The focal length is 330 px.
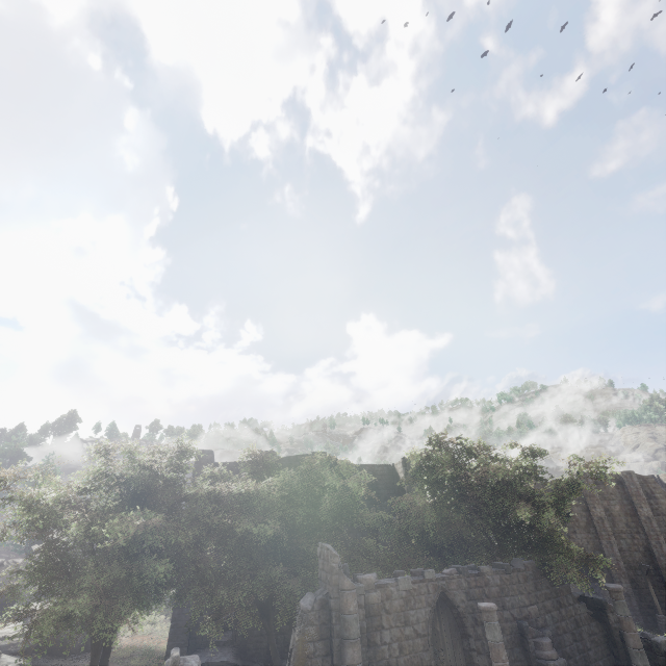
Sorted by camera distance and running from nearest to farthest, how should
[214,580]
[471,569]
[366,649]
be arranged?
[366,649], [471,569], [214,580]

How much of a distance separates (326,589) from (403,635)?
11.2 ft

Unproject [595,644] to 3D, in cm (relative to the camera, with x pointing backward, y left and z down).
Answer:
(-1534, -1210, 1435)

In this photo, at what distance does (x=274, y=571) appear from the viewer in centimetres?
1426

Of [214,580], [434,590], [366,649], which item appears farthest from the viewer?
[214,580]

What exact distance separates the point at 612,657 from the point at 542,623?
4.29m

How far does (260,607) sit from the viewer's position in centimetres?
1727

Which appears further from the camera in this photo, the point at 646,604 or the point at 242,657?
the point at 646,604

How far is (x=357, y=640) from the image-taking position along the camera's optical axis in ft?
37.4

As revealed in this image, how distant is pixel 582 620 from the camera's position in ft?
51.1

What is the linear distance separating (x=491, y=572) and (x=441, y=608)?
9.81 ft

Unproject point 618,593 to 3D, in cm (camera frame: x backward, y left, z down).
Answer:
(-1389, -1192, 1087)

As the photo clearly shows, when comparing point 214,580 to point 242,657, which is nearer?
point 214,580

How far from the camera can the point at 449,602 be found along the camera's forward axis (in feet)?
45.5

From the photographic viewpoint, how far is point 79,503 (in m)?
15.3

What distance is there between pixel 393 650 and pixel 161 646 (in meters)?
20.9

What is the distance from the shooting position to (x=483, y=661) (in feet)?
43.0

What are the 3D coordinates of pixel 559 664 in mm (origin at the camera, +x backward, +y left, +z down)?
(-13344, -9070, 13281)

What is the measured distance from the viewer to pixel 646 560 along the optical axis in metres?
30.9

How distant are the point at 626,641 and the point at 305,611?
1310 cm

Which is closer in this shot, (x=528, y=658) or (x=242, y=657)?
(x=528, y=658)

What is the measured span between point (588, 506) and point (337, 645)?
33.7 metres

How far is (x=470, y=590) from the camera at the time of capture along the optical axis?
14.3 meters
